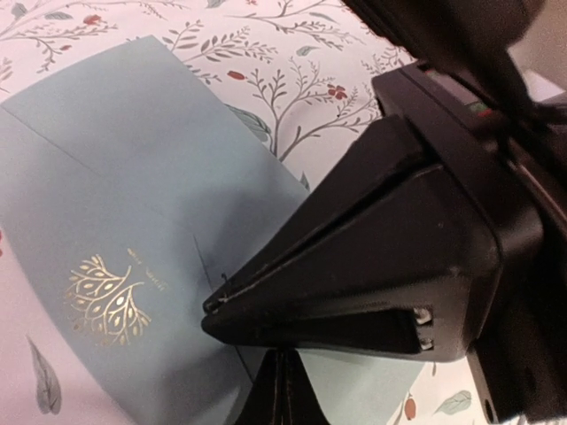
From where the camera sits, does point <267, 50> lie nearer than point <317, 210>? Return a boolean.
=> False
Which is closest to the camera between point <201, 103> and point <333, 104>?
=> Point <201, 103>
What's the z-distance of point <126, 282> from the camera?
=> 3.6 in
What depth would a depth sensor at the camera report for point <169, 391>?
=> 3.2 in
What's the straight distance from point <126, 282> over to point <195, 264>?
=> 1.0 in
What distance separates point <195, 264> from the camera?
=> 4.1 in
